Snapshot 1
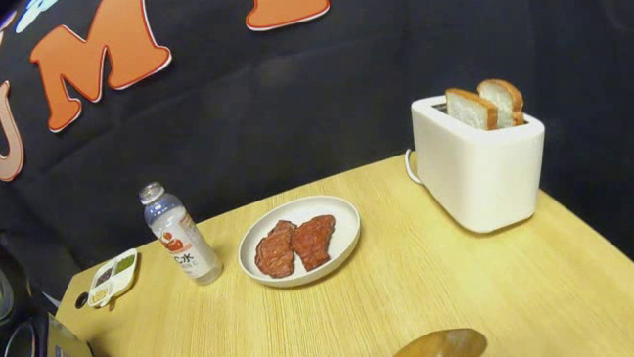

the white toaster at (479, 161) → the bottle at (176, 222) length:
427 millimeters.
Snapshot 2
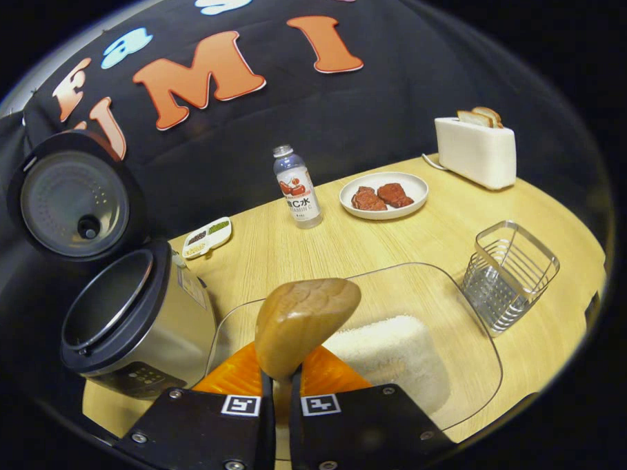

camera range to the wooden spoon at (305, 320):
75 millimeters.
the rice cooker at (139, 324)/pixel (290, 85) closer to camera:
The rice cooker at (139, 324).
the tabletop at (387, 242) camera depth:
377 millimeters.
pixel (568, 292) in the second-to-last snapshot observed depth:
245 millimeters.
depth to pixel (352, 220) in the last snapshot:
470 millimeters.
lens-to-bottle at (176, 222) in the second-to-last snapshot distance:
441 millimeters.
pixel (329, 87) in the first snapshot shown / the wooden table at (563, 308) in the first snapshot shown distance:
595 millimeters.
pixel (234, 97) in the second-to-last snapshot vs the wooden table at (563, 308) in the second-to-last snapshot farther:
Pixel (234, 97) in the second-to-last snapshot.
